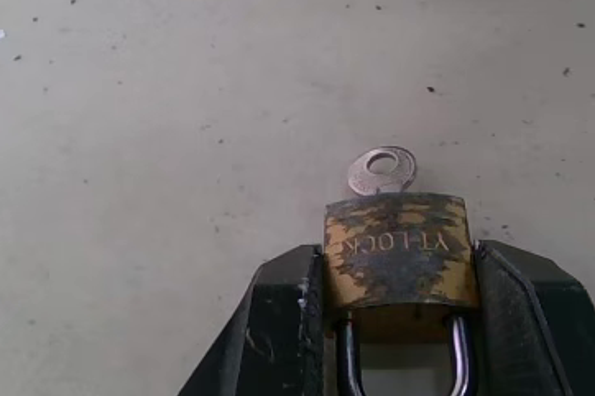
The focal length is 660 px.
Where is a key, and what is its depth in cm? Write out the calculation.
Position in the image: (380, 173)
Opposite edges: (348, 174), (415, 166)
Apparent size = √((415 − 348)² + (174 − 166)²) = 67 px
Physical size ≈ 1.2 cm
Depth = focal length × physical size / apparent size = 660 × 1.2 / 67 = 11.8 cm
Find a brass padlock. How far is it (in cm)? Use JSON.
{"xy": [401, 257], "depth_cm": 9.3}
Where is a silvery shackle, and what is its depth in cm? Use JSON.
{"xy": [408, 383], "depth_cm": 9.2}
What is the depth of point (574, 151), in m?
0.124
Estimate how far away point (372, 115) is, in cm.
13.4
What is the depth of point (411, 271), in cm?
9.2
